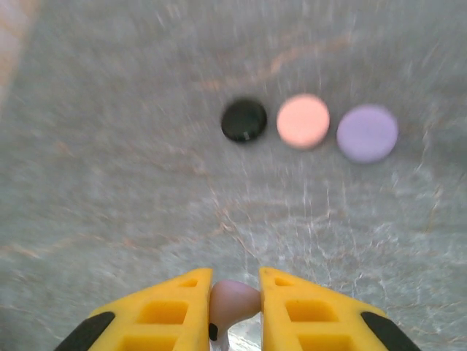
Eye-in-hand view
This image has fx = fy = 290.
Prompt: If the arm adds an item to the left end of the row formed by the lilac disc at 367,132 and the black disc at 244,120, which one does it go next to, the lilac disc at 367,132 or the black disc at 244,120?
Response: The black disc.

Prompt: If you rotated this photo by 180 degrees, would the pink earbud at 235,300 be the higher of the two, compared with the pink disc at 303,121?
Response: Yes.

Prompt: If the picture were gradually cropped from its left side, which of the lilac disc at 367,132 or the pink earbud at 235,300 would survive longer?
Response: The lilac disc.

